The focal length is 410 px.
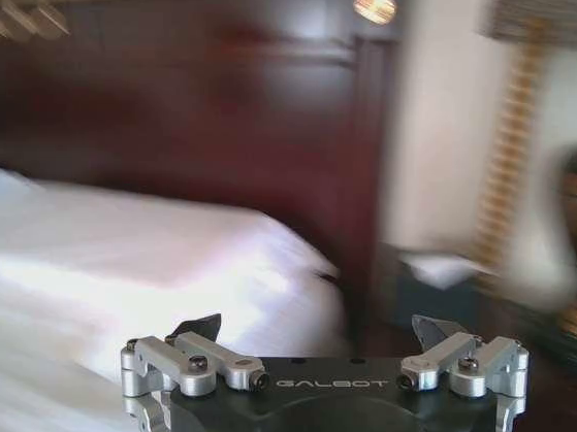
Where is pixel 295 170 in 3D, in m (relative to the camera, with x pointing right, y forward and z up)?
(0.016, 0.890, 0.099)

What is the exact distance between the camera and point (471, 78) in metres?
0.798

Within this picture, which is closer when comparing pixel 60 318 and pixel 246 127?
pixel 60 318

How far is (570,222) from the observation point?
0.556m

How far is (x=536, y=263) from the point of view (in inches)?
33.37

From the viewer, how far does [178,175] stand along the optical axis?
3.233 ft

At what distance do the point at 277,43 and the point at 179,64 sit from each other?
23.0 centimetres

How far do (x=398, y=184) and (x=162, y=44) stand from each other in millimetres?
609

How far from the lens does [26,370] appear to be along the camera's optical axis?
52.5 centimetres

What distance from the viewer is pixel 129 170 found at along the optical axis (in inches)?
40.91

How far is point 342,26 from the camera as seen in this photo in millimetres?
778

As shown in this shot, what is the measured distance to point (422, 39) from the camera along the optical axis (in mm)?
816

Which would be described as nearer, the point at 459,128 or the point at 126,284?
the point at 126,284

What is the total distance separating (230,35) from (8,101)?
0.708m

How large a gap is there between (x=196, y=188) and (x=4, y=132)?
64.3 centimetres

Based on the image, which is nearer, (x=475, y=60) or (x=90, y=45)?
(x=475, y=60)

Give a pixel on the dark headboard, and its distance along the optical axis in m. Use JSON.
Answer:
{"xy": [181, 114], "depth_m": 0.933}

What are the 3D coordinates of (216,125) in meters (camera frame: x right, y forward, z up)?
(-0.160, 0.910, 0.201)
